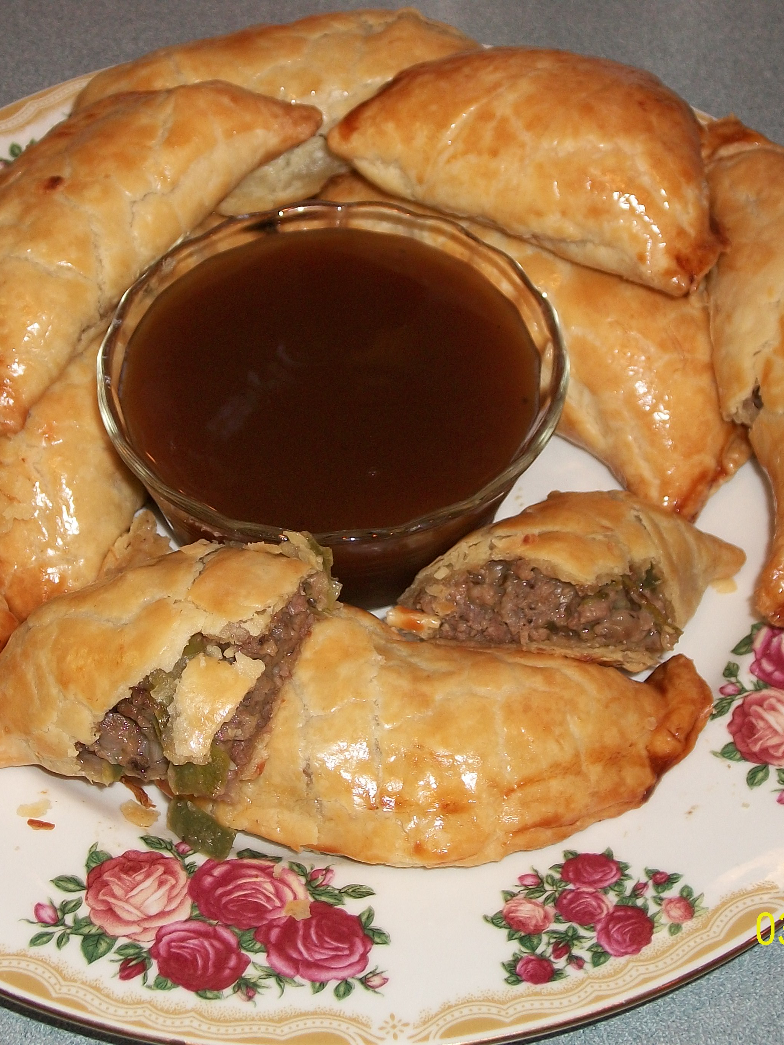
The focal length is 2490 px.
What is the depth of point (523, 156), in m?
0.52
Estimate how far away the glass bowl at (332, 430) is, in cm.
51.4
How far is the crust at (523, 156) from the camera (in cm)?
53.7
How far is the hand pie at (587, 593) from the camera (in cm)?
49.7
